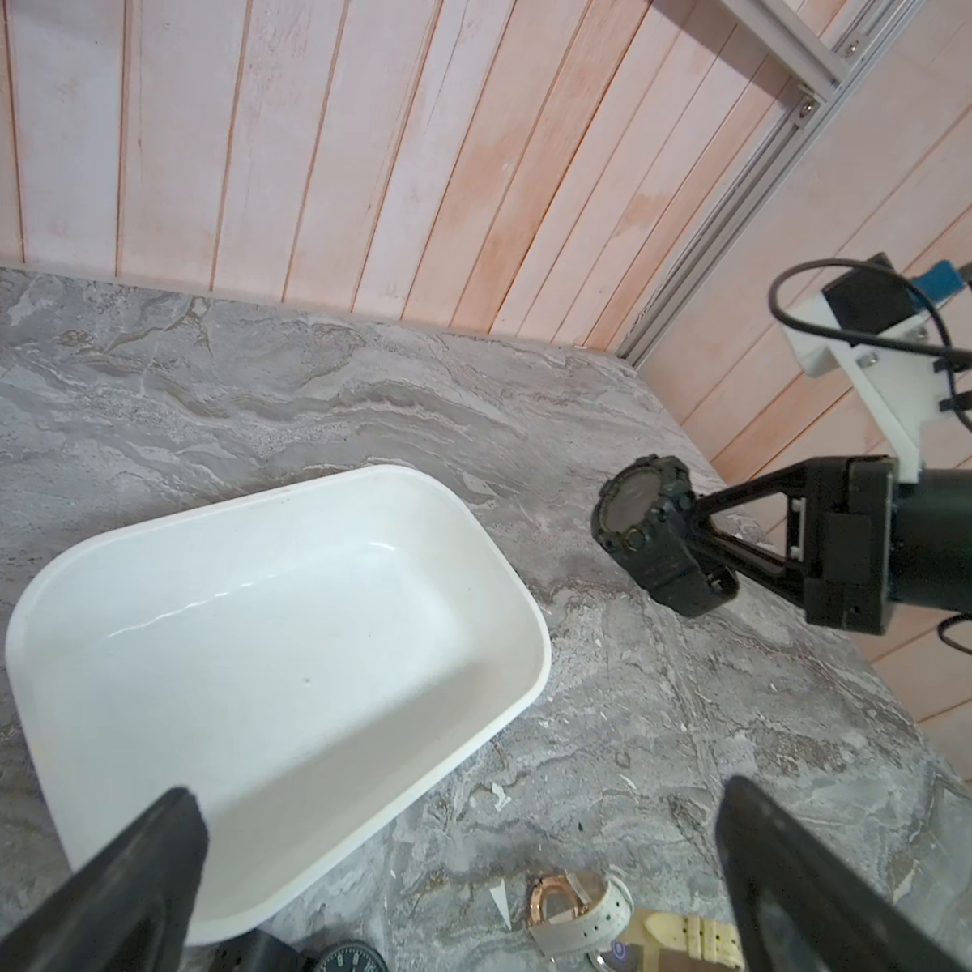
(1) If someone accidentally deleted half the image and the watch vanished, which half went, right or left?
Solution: right
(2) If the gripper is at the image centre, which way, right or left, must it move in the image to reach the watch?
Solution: right
